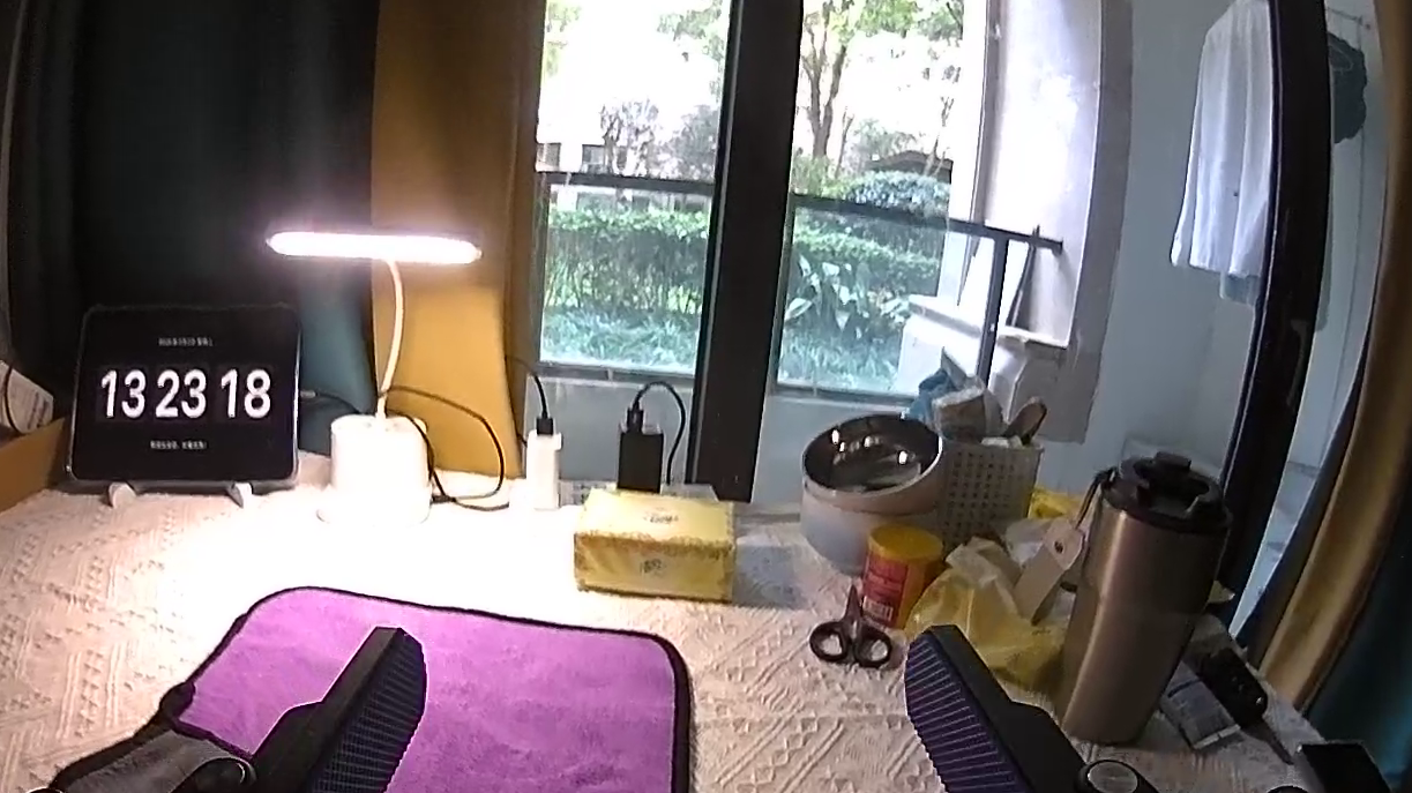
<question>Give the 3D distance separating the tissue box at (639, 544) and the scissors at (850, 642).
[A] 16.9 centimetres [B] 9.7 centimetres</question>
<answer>A</answer>
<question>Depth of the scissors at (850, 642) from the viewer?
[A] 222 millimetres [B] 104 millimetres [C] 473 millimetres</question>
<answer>C</answer>
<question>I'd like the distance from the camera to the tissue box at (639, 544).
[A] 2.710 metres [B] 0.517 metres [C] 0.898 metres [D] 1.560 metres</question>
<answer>B</answer>
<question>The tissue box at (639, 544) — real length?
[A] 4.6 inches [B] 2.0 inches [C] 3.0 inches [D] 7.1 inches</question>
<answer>A</answer>
